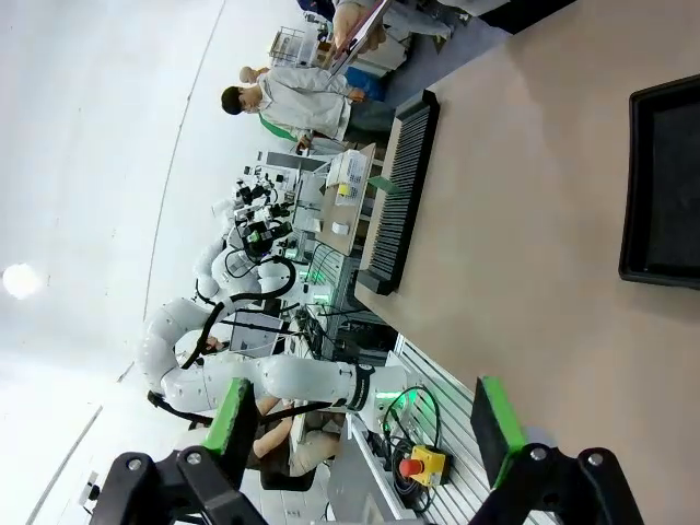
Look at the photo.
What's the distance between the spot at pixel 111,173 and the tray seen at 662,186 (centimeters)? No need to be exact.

approximately 578 centimeters

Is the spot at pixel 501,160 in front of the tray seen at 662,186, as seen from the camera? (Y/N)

N

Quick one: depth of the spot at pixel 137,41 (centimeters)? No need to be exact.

approximately 428 centimeters

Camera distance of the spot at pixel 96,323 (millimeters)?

approximately 4942 millimeters

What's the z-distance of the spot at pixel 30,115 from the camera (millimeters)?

approximately 3789 millimeters

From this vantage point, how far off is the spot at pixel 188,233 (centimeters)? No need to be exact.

approximately 530 centimeters

